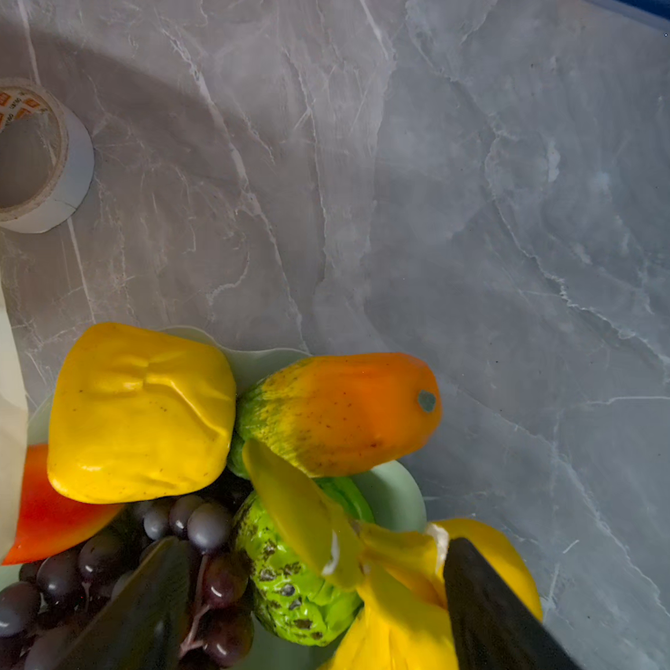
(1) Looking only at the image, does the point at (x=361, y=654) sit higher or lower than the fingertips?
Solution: lower
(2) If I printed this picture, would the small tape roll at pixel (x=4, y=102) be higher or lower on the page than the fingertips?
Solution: higher
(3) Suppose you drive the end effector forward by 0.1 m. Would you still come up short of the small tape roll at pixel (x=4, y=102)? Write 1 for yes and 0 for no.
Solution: 1
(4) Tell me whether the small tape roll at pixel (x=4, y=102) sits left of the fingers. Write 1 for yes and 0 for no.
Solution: 1
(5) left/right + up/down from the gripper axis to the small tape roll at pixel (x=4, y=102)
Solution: 0.217 m to the left / 0.102 m up
